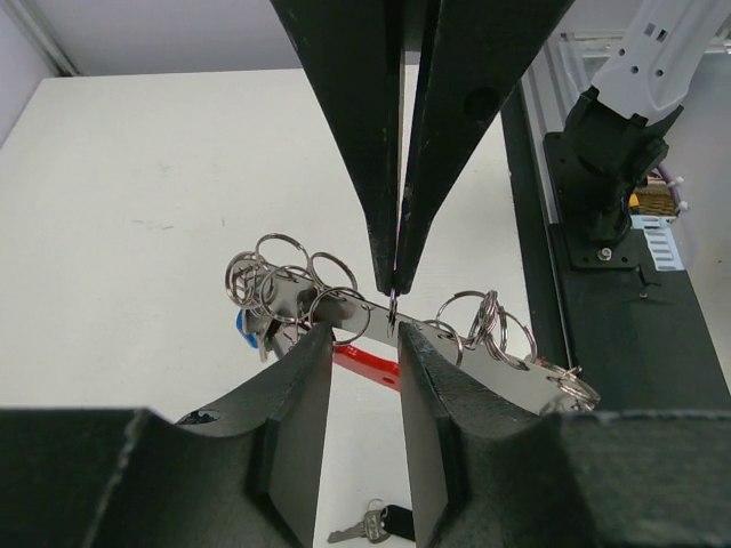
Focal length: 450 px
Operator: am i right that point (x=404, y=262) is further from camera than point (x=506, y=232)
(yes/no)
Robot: no
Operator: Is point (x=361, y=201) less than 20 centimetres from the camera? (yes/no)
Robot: yes
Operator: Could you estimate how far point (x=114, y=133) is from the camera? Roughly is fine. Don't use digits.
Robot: sixty-three centimetres
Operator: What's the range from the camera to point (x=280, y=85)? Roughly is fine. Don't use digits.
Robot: sixty-six centimetres
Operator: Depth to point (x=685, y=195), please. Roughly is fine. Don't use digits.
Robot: fifty-one centimetres
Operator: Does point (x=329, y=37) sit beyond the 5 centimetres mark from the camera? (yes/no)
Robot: yes
